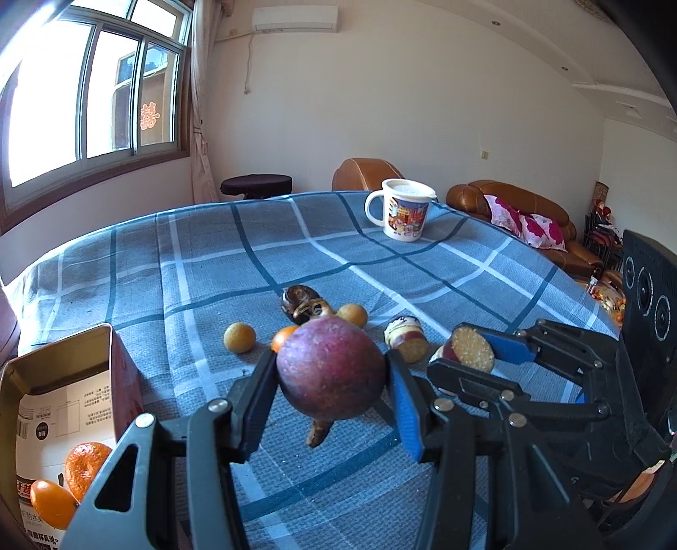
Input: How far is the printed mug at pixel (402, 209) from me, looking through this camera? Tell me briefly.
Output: I'd estimate 0.42 m.
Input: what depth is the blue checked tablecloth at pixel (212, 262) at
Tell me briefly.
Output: The depth is 0.33 m.
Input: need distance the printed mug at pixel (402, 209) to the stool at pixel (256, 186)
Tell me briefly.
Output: About 1.72 m.
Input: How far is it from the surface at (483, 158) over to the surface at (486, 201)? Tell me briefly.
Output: The distance is about 0.65 m.
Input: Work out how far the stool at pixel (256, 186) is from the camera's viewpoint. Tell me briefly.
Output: 1.84 m.
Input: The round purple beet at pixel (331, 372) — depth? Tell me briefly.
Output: I'd say 0.09 m.
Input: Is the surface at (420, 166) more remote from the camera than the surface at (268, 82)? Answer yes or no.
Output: yes
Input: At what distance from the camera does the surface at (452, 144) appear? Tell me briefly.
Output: Somewhere near 2.15 m.
